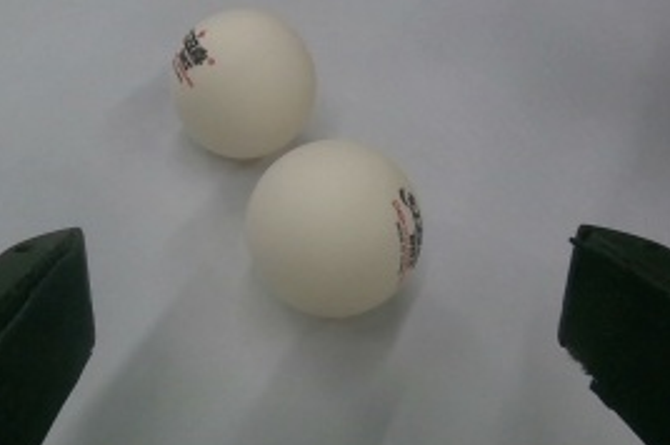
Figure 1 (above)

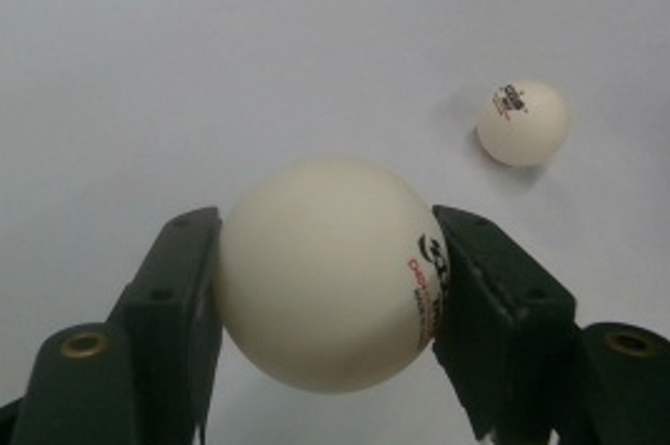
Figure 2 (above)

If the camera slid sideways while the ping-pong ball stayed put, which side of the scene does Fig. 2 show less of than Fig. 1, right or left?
Right
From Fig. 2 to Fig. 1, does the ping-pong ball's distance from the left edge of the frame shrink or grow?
Shrink
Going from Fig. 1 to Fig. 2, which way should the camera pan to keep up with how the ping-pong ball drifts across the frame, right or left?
Right
